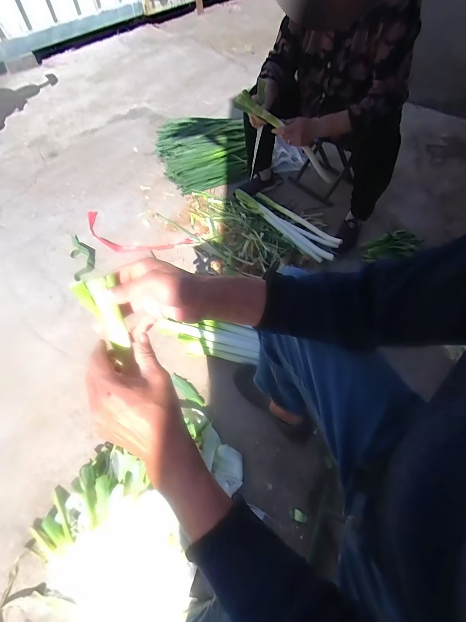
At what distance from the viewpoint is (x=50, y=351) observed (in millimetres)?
970

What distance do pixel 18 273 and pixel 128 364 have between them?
108.7 centimetres

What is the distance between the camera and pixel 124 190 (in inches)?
56.77

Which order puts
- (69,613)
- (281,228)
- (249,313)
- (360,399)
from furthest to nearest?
(281,228), (69,613), (360,399), (249,313)

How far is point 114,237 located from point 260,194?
0.706 meters

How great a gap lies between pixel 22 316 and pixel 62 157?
0.995m

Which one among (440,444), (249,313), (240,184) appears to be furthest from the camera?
(240,184)

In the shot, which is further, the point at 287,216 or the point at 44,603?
the point at 287,216

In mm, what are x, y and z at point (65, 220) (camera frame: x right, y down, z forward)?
(-754, -406, 1316)

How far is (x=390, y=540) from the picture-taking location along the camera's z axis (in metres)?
0.330

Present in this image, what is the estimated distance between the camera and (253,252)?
1.182 m

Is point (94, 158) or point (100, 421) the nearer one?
point (100, 421)

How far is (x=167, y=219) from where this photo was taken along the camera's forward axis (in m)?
1.346

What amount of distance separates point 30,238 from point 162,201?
1.946ft

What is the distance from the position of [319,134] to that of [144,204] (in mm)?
828

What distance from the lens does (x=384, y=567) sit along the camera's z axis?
0.333 m

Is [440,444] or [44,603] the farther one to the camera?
[44,603]

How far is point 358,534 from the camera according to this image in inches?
14.80

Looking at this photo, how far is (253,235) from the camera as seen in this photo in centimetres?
118.1

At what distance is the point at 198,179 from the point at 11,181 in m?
0.954

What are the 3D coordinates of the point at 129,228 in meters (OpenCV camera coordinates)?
(-0.460, -0.364, 1.298)

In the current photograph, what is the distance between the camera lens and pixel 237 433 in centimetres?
85.0

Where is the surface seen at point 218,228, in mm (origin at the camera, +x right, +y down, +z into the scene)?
(-63, -347, 1237)
